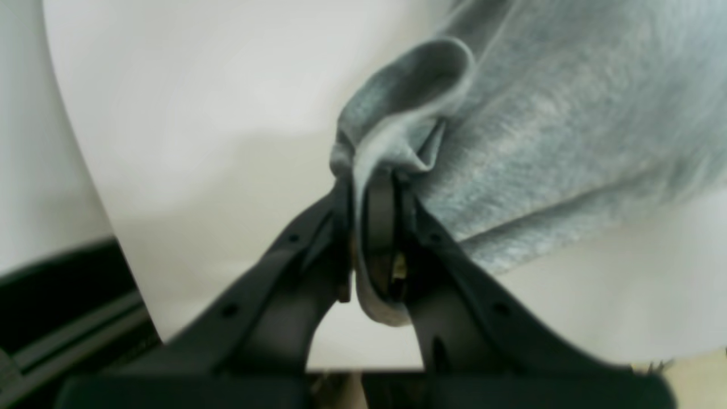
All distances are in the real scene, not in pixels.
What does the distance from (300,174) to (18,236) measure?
0.417m

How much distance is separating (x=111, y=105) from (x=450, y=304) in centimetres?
34.9

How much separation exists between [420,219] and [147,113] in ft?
0.931

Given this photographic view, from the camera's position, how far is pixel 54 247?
0.409m

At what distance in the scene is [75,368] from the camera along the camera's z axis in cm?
73.4

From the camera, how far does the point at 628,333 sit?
188 mm

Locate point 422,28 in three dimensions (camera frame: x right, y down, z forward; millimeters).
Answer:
(32, -108, 186)

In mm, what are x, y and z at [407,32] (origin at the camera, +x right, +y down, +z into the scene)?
(23, -108, 189)

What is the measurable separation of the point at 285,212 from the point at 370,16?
5.86 inches

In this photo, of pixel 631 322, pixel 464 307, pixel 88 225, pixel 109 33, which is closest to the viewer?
pixel 464 307

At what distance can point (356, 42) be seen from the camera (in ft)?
0.654

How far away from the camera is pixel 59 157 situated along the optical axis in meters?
0.380

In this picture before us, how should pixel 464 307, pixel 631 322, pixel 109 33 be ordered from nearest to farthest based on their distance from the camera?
pixel 464 307 → pixel 631 322 → pixel 109 33

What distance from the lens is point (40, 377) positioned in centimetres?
67.6

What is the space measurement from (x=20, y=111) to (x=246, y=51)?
0.340 meters

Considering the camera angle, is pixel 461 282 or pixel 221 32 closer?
pixel 461 282

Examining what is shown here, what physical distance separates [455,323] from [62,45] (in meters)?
0.417

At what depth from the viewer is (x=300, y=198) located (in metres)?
0.235

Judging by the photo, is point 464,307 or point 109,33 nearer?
point 464,307

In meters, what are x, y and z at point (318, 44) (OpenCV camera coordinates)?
(-0.034, -0.110, 0.207)

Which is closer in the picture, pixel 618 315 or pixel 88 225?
pixel 618 315

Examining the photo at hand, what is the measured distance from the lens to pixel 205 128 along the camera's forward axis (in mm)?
251

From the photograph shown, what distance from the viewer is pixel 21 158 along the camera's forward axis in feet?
1.186
